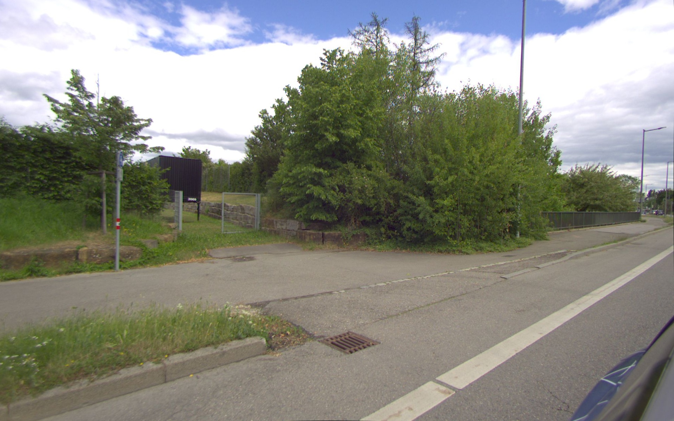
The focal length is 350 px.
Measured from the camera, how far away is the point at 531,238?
13.8 m

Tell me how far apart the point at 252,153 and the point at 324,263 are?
20.3 meters

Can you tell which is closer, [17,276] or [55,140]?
[17,276]

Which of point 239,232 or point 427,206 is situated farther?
point 239,232

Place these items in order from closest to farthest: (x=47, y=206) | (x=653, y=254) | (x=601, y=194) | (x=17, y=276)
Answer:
1. (x=17, y=276)
2. (x=47, y=206)
3. (x=653, y=254)
4. (x=601, y=194)

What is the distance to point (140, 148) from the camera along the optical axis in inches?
426

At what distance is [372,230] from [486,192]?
455 cm

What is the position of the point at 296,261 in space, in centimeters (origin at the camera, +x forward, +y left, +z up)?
(1050, 108, -159)

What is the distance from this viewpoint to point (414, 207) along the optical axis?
13920 mm

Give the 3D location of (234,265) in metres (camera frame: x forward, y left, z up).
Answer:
(9.61, 2.70, -1.57)

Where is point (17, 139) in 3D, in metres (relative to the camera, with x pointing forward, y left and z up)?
(11.43, 10.34, 2.11)

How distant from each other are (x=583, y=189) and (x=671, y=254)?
3275 cm

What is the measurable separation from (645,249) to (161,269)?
1641 cm

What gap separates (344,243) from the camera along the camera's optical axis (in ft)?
45.3

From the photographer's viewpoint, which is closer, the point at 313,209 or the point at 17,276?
the point at 17,276

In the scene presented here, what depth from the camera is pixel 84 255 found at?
28.6 feet

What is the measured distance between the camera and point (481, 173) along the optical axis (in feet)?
41.4

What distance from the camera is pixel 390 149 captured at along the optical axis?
20.9 m

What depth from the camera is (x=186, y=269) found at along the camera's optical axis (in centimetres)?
897

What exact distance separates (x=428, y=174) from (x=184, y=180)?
51.3 ft

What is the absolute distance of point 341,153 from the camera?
55.8 ft

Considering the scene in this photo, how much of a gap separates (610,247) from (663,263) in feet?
13.4

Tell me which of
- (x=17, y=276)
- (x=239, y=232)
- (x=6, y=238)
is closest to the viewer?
(x=17, y=276)
